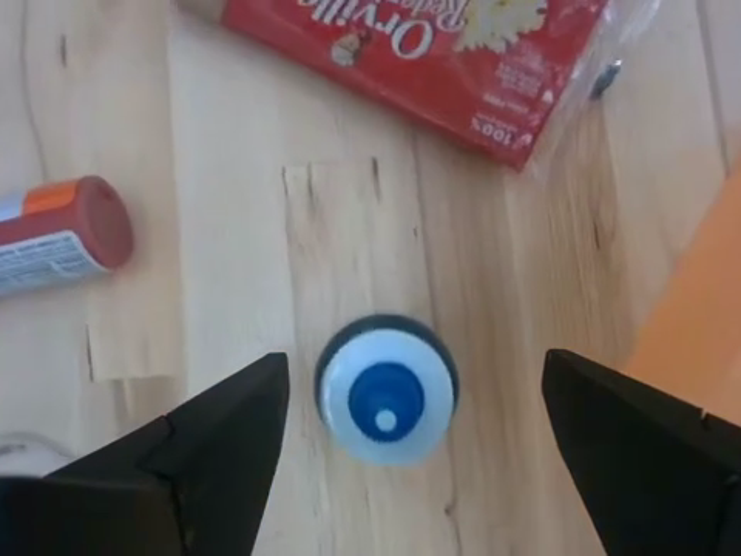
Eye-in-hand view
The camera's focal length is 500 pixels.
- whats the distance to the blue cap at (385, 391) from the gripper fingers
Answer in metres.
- Distance from the claw tips to the blue cap at (385, 391) is estimated at 0.016m.
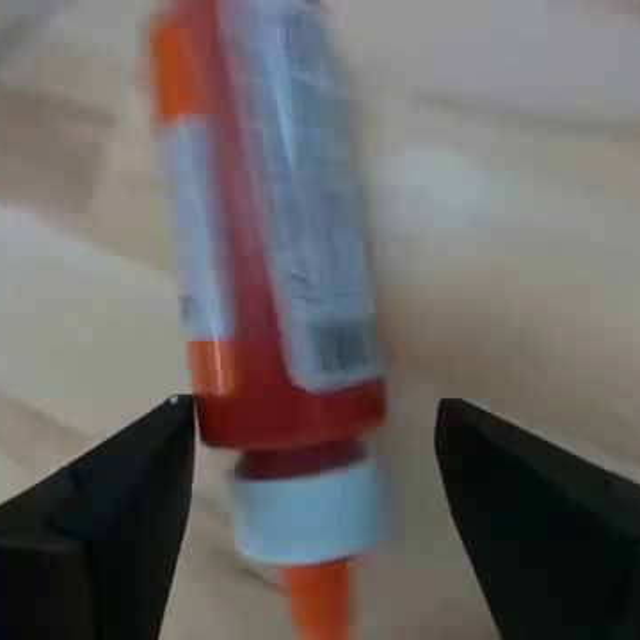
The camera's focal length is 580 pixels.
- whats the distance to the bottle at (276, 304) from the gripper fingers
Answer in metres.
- Distance from the claw tips to the bottle at (276, 304) is estimated at 0.025m.
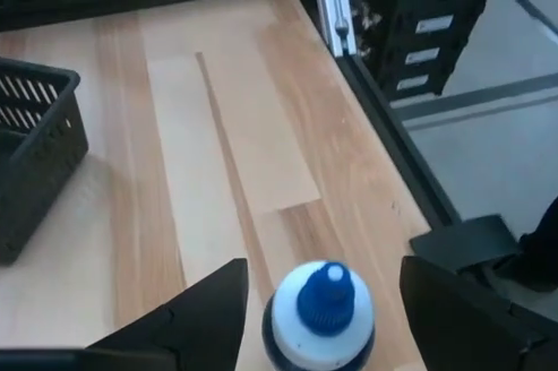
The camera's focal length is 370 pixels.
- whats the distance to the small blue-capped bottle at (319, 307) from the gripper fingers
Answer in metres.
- Distance from the claw tips to the small blue-capped bottle at (319, 307) is estimated at 0.024m.
